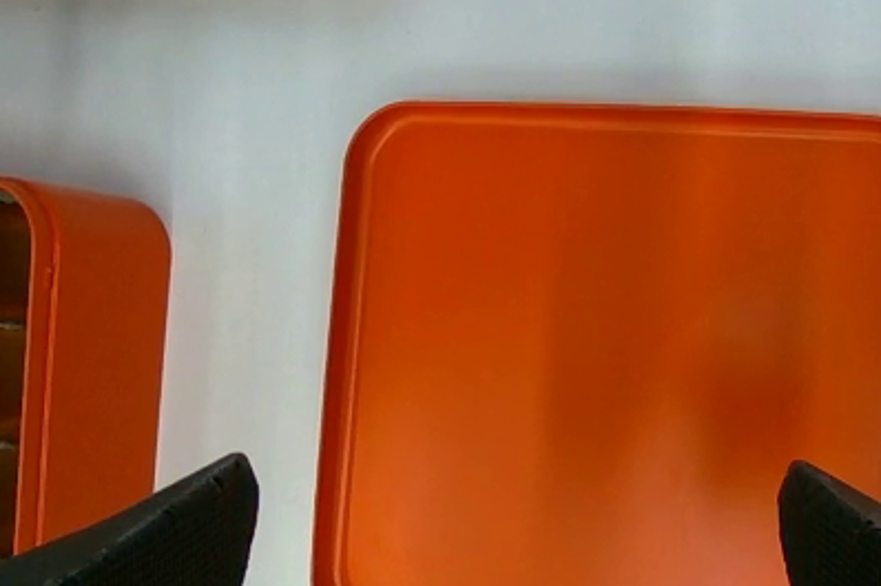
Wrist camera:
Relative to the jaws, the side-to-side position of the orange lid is 3.3 cm right.
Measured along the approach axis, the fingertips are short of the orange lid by 8.7 cm.
